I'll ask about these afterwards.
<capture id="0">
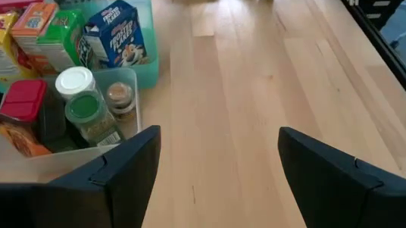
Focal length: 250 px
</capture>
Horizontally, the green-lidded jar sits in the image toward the left.
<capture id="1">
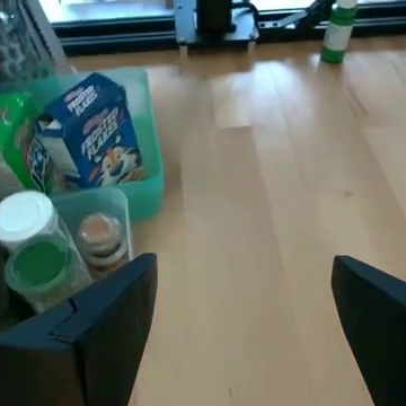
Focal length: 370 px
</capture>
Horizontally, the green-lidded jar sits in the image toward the left.
